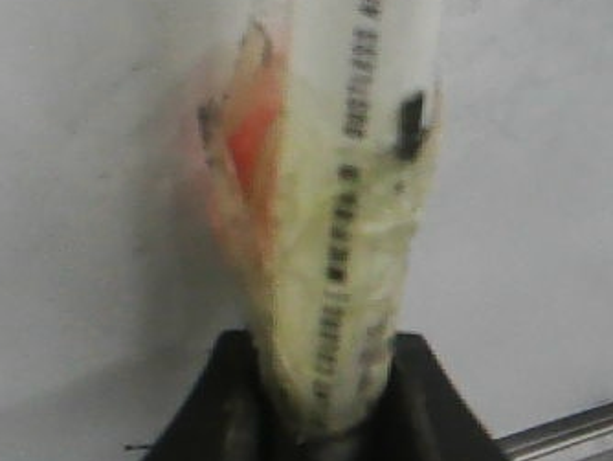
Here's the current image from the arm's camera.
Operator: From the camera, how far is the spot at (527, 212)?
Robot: Around 14.2cm.
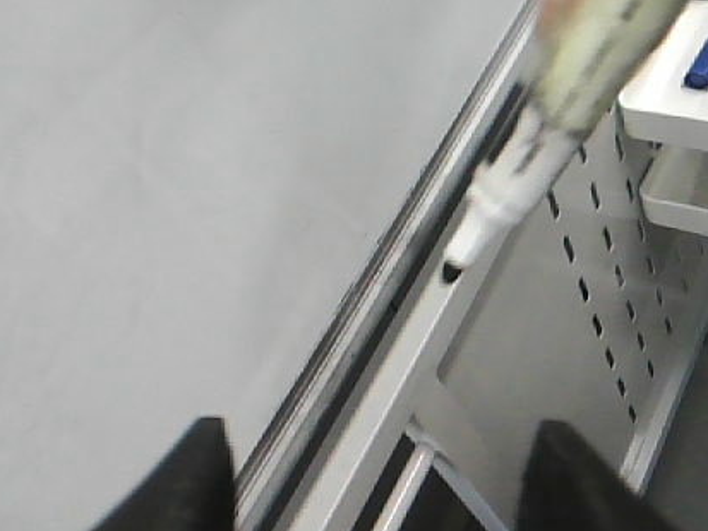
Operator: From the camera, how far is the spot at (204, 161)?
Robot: Around 23.5cm.
